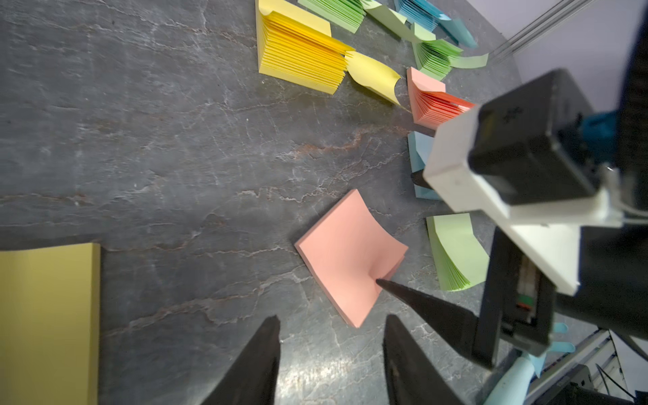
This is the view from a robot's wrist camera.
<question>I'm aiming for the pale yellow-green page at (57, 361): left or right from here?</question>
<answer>left</answer>
